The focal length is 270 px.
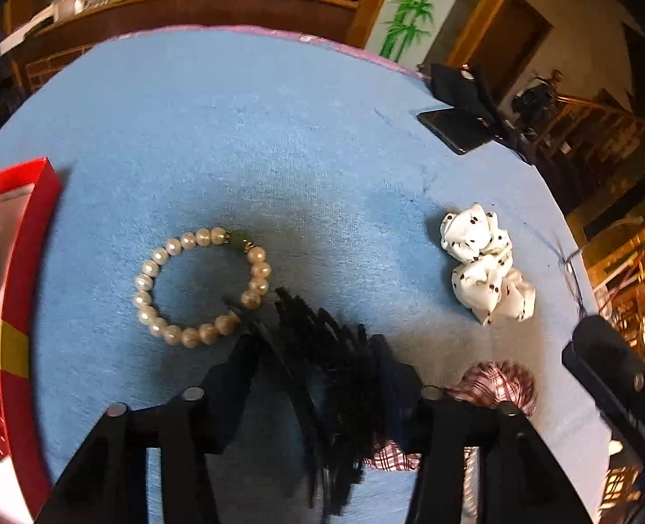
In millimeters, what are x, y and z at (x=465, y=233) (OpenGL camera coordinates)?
(94, 19, -161)

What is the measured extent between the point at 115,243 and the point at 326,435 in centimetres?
15.1

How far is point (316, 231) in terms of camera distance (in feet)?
0.544

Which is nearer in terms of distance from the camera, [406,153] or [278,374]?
[278,374]

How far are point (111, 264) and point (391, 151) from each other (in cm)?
23.8

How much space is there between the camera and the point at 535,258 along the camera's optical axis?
0.234 metres

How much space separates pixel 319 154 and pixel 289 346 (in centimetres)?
14.7

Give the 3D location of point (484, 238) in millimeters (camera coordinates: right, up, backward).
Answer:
(112, 17, -164)

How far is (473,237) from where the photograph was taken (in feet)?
0.529

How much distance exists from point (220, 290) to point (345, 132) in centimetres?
17.9

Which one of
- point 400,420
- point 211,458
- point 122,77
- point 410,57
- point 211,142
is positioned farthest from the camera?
point 410,57

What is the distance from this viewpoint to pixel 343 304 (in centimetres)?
14.8

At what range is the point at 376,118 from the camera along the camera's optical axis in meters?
0.259

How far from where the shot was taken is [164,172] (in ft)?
0.510

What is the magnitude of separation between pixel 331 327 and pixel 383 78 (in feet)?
1.261

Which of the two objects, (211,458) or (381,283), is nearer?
(211,458)

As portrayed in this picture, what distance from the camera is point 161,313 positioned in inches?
4.60

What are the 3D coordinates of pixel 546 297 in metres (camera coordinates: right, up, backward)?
(0.235, -0.035, -0.211)

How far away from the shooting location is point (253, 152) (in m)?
0.184

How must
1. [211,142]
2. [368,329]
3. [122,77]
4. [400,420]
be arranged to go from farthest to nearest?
[122,77], [211,142], [368,329], [400,420]

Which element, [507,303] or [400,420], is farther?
[507,303]

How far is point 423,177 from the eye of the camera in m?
0.228

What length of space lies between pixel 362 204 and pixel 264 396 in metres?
0.138
